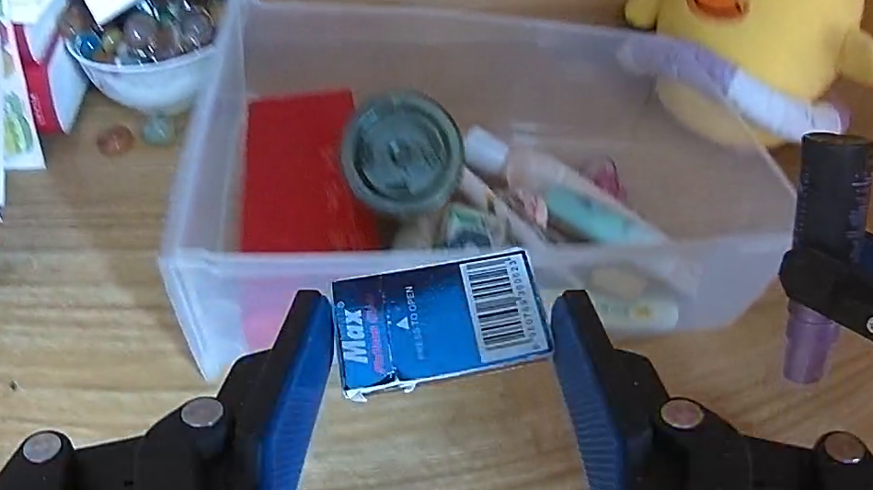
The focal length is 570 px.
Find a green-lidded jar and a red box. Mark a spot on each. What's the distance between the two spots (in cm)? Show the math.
Green-lidded jar: pixel (401, 160), depth: about 18.0 cm
Red box: pixel (298, 172), depth: about 23.6 cm
Offset across the image: about 4.9 cm
Depth offset = 23.6 - 18.0 = 5.6 cm
Distance = sqrt(offset across the image^2 + depth offset^2) = sqrt(4.9^2 + 5.6^2) = 7.4 cm
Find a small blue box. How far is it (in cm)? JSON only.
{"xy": [442, 335], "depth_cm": 11.7}
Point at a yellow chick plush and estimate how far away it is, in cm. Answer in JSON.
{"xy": [767, 39], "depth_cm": 29.1}
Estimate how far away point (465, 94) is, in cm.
31.8
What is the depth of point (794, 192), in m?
0.22
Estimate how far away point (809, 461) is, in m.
0.06
